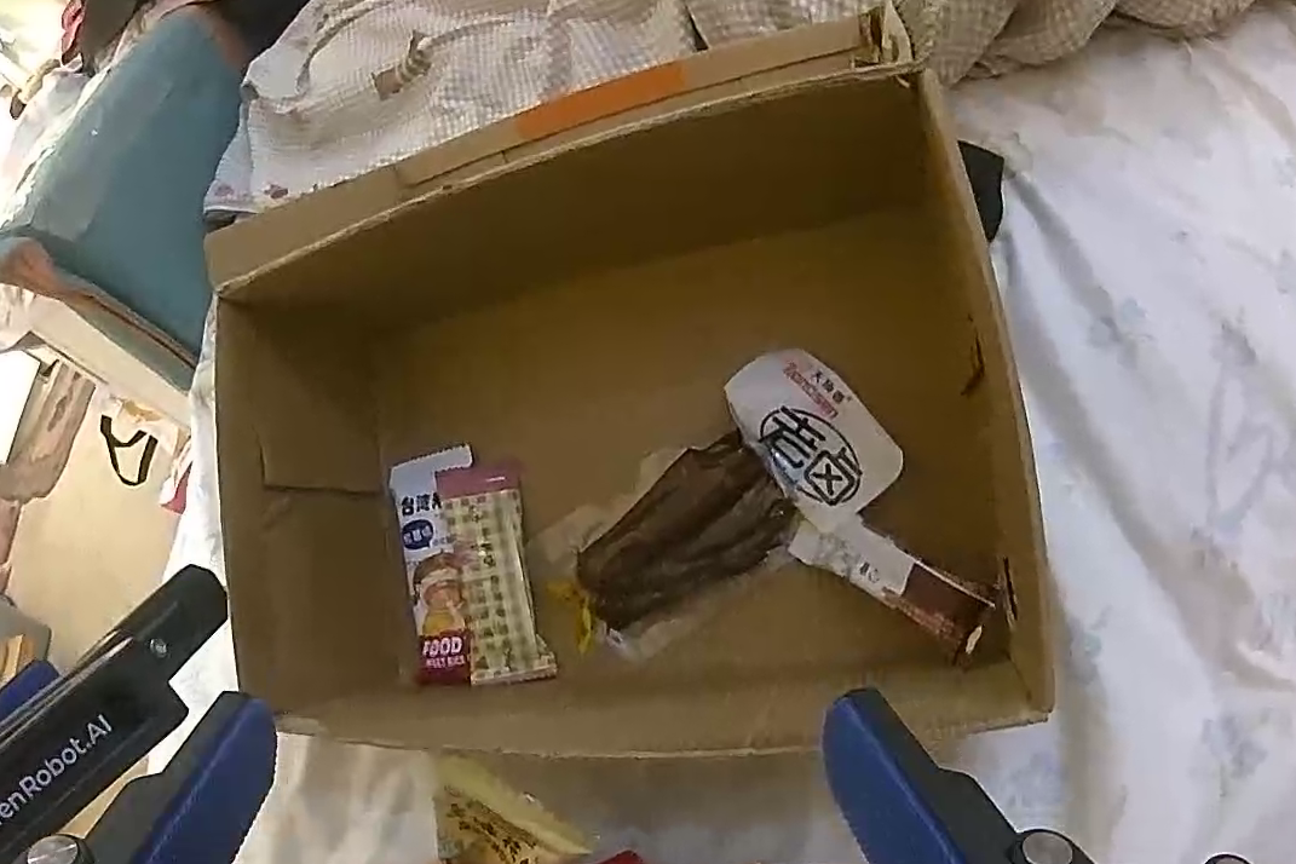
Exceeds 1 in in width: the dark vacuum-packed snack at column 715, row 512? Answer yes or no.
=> Yes.
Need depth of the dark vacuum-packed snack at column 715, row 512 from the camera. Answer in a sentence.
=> Measured from the camera, the dark vacuum-packed snack at column 715, row 512 is 28.3 cm away.
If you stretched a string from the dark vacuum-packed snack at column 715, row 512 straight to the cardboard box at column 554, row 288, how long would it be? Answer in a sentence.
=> A straight line from the dark vacuum-packed snack at column 715, row 512 to the cardboard box at column 554, row 288 would be 12.5 cm long.
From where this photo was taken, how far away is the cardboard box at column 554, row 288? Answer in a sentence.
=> Looking through the camera, the cardboard box at column 554, row 288 is about 32.8 cm away.
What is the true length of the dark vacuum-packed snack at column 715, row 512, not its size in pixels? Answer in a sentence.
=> The length of the dark vacuum-packed snack at column 715, row 512 is about 9.1 cm.
